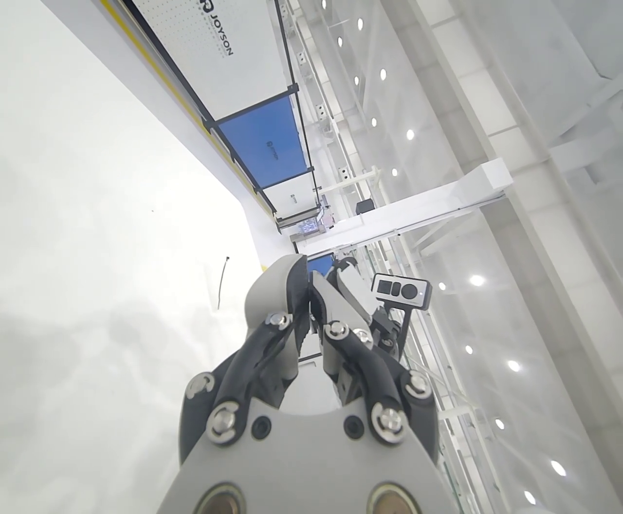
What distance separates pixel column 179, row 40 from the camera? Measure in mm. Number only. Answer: 1042
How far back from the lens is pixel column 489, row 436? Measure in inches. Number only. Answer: 151.4
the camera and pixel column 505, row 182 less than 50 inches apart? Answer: no
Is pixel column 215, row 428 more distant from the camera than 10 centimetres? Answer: no
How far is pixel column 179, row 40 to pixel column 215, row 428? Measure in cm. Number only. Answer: 157.7
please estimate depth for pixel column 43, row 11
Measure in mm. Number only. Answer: 227
